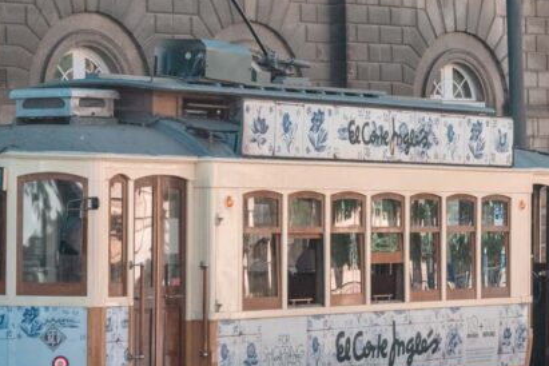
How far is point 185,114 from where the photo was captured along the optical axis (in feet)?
61.5

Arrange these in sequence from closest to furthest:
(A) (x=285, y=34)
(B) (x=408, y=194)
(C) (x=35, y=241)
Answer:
(C) (x=35, y=241) < (B) (x=408, y=194) < (A) (x=285, y=34)

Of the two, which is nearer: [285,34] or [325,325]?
[325,325]

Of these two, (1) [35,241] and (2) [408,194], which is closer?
(1) [35,241]

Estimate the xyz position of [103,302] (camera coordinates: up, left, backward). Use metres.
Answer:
(-0.96, 1.36, -17.00)

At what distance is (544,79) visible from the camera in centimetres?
3581

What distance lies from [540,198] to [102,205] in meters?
6.72

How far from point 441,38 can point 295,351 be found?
1602 centimetres

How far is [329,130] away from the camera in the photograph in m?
19.2

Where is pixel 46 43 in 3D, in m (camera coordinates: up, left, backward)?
(1.93, 3.15, -29.37)

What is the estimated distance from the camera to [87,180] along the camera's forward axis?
17.0m

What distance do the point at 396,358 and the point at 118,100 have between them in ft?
12.2

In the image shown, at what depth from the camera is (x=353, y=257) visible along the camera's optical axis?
19.6 meters

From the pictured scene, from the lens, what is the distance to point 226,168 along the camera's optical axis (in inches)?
710

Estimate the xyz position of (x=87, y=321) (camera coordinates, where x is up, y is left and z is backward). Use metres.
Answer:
(-1.10, 1.48, -16.88)

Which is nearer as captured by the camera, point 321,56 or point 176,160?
point 176,160

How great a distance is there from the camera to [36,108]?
18010mm

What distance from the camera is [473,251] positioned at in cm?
2105

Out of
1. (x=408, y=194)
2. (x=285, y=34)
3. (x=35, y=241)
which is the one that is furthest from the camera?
(x=285, y=34)

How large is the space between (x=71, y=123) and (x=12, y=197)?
98cm

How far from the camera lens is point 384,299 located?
19.9 meters

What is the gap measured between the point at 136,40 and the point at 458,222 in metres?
10.5

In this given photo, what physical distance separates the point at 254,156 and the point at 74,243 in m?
2.12
